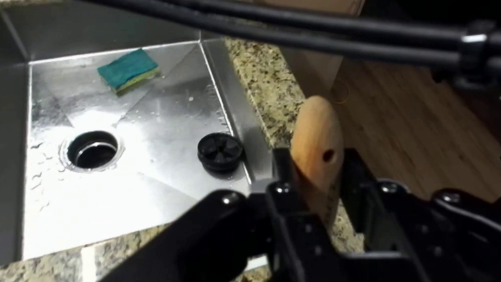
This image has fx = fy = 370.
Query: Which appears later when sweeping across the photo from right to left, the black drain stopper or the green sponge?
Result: the green sponge
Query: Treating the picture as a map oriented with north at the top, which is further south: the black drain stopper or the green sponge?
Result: the black drain stopper
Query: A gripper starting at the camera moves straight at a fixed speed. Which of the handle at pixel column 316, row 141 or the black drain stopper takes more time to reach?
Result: the black drain stopper
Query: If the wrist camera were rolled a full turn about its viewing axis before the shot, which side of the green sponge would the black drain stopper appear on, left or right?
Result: right
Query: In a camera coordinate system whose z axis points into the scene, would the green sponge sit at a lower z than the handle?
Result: no
